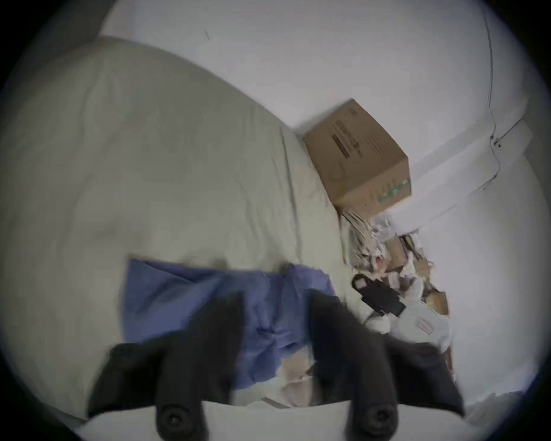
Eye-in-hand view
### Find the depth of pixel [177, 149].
29 cm.

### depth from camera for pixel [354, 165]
89 cm.

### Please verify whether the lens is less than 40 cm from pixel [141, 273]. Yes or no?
Yes.

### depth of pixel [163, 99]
31 cm.

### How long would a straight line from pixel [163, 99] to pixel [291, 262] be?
55 cm.

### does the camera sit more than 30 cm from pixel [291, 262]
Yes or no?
Yes.

